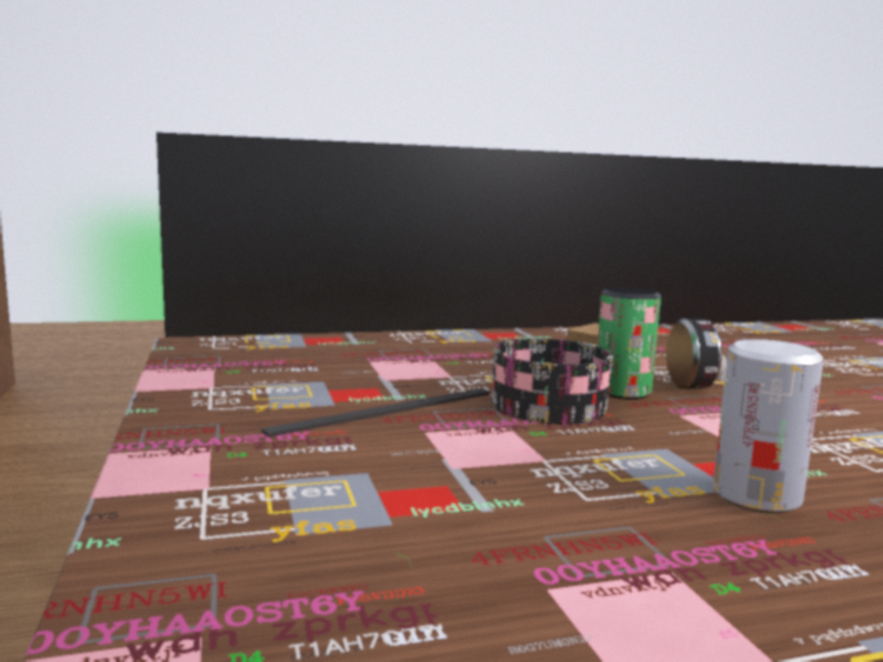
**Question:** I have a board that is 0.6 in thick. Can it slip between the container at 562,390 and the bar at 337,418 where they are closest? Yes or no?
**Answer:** No.

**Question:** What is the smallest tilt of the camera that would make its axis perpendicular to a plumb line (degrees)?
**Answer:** 12

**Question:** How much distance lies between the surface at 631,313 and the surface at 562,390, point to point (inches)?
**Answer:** 5.7

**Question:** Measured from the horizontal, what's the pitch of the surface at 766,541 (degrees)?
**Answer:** 0

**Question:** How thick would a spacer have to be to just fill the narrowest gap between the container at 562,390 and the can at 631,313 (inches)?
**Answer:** 0.8

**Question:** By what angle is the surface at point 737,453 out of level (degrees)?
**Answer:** 90

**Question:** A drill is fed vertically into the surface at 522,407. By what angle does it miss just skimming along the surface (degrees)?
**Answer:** 2

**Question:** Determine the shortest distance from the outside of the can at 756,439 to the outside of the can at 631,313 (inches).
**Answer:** 8.9

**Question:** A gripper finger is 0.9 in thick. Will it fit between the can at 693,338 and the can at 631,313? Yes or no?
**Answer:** Yes.

